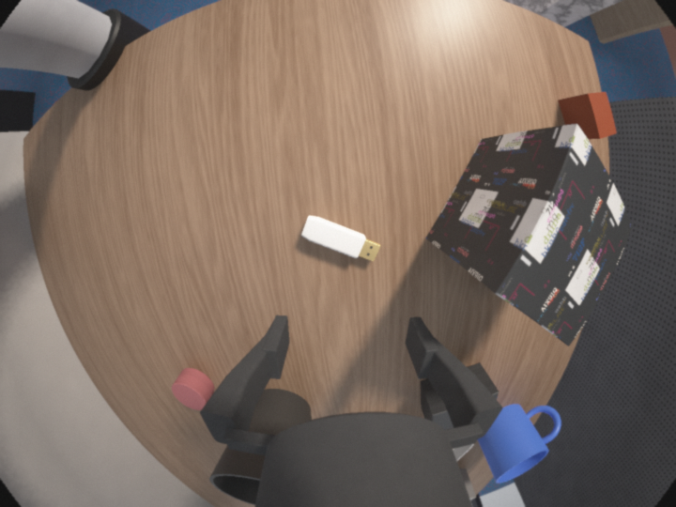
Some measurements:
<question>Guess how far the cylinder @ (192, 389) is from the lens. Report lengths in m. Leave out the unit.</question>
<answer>0.191</answer>
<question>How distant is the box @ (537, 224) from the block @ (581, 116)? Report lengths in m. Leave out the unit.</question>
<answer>0.168</answer>
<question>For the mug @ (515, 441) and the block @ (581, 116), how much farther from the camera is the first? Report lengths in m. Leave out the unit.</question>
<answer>0.070</answer>
